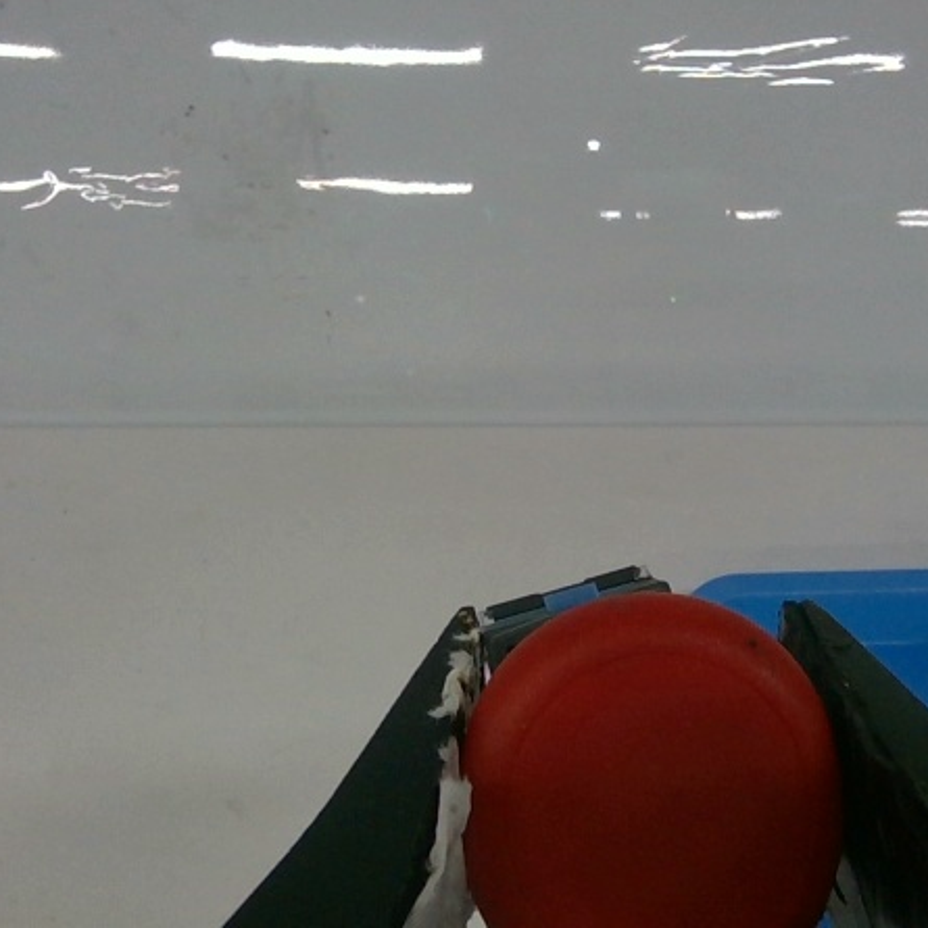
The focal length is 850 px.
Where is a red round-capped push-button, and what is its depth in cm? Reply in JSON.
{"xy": [651, 766], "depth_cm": 7.8}
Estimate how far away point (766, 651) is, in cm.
8.2
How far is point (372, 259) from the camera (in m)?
0.516
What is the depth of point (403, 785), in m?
0.070
